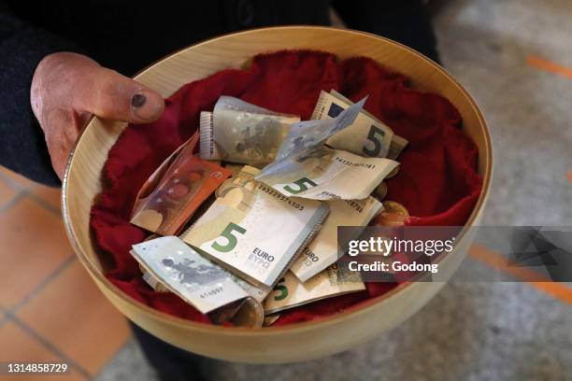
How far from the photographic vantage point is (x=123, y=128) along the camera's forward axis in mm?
530

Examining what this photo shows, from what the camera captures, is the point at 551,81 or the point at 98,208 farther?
the point at 551,81

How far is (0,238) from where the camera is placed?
1215 mm

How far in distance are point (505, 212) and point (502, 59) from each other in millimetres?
584

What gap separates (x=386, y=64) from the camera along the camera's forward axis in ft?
1.79

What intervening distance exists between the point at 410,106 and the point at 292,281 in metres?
0.22

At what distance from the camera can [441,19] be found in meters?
1.66

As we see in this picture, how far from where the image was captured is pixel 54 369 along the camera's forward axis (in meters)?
1.00

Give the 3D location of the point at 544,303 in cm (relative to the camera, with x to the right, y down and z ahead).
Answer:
(51, 22, 101)

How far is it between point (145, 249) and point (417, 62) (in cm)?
32

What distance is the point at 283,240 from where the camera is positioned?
1.55 feet

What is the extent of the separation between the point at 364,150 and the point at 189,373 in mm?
559

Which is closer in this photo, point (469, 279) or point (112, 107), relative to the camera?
point (112, 107)

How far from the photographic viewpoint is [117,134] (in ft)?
1.73

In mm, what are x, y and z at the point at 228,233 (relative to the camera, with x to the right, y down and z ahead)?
(-54, 41, 479)

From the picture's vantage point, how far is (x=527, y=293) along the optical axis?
102cm

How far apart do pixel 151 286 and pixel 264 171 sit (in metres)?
0.15

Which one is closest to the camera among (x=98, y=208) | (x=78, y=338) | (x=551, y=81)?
(x=98, y=208)

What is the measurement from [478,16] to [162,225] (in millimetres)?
1514

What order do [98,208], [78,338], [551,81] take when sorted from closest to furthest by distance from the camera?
[98,208] < [78,338] < [551,81]

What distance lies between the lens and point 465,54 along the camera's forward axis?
1.53 meters

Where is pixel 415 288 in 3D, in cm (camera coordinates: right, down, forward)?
(10, 7, 37)

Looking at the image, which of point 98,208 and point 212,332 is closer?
point 212,332
